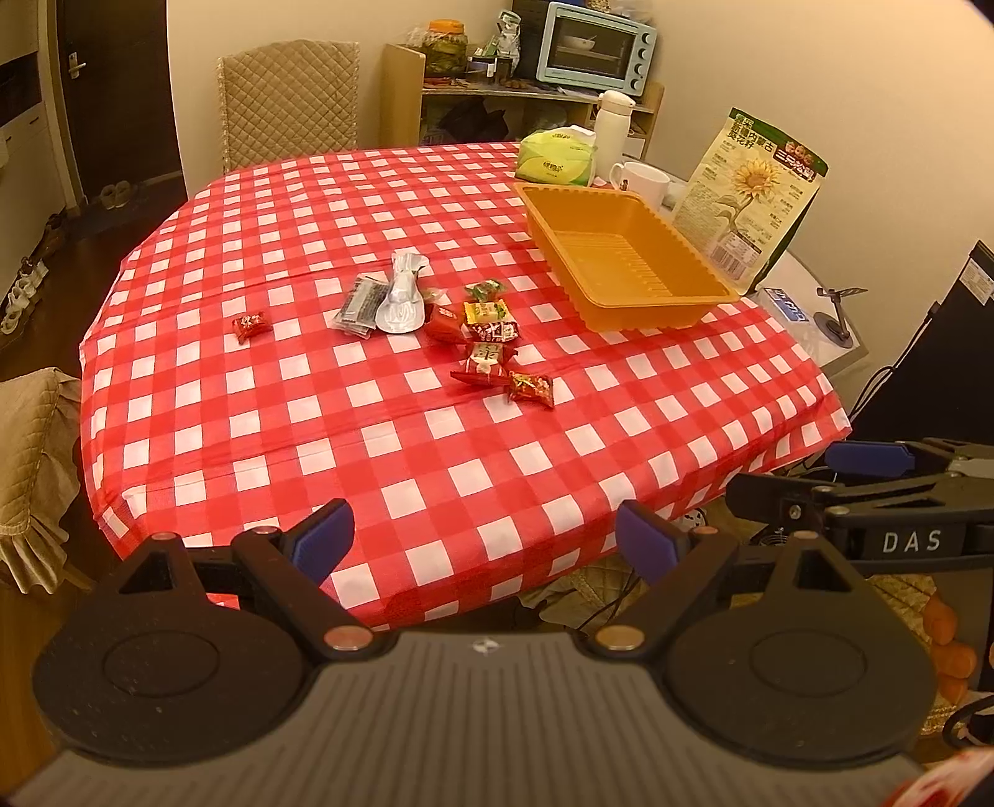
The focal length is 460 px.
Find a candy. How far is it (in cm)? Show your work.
Location: (522, 388)
Opposite edges: (508, 386), (552, 393)
Size in the image = √((552 − 508)² + (393 − 386)²) = 45 px
Physical size ≈ 4.2 cm
Depth = focal length × physical size / size in the image = 460 × 4.2 / 45 = 42.9 cm
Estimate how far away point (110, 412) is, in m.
0.344
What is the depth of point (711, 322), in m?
0.554
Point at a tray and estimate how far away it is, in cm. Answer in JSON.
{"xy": [622, 264], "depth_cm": 61.3}
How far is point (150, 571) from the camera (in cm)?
7.2
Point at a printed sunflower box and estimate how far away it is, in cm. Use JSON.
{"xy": [750, 192], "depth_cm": 57.3}
